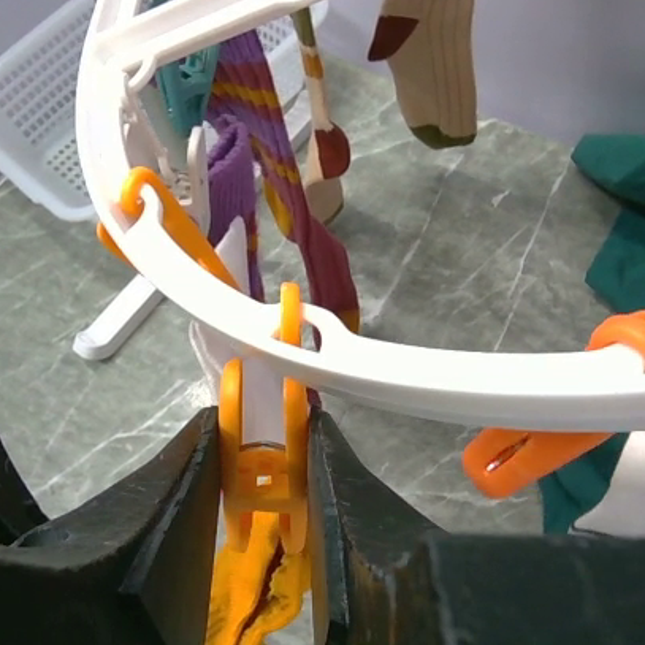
> Would the orange plastic clip near (176, 222) be on the left or right hand side of a person looking over the camera's shoulder?
[a] left
[b] right
[a] left
> Which way should the gripper drift, left or right, to bump into the orange plastic clip near (176, 222)?
[a] left
[b] right
[a] left
